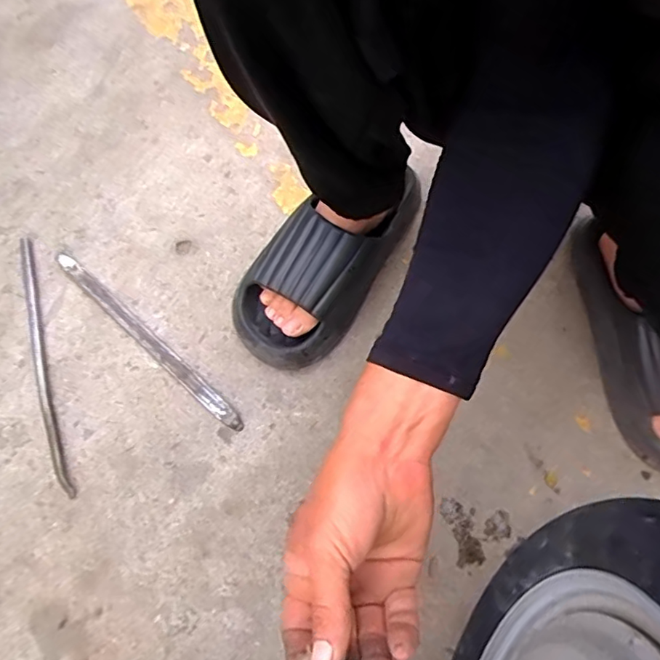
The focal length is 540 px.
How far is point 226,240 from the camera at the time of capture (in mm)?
632

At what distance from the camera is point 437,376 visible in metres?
0.318

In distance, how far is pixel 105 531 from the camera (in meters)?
0.514

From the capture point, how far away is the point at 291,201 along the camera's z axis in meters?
0.652

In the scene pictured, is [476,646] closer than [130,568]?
Yes

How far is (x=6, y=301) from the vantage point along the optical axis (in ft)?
1.938

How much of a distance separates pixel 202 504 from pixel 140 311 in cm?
22.0

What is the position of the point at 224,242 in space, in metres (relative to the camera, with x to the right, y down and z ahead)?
(-0.124, -0.103, 0.631)

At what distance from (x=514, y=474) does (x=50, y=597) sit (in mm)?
456

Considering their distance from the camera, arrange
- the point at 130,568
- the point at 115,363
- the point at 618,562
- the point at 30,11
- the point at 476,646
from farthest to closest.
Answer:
the point at 30,11 → the point at 115,363 → the point at 130,568 → the point at 476,646 → the point at 618,562

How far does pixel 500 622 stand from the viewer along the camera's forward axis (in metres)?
0.389

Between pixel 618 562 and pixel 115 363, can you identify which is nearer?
pixel 618 562

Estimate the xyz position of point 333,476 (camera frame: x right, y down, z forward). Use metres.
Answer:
(0.002, 0.083, 0.305)

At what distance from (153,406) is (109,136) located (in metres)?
0.355

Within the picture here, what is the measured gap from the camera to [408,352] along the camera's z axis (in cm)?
31.9

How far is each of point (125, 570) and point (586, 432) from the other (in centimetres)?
47.6

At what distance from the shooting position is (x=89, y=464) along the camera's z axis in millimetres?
536

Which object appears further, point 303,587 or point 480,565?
point 480,565

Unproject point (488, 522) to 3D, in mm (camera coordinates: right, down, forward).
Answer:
(155, 190, 528)

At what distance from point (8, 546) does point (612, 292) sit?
0.641 metres

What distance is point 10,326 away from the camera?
0.581m

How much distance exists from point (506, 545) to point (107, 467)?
0.398 m

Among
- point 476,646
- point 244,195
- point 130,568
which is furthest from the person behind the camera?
point 244,195
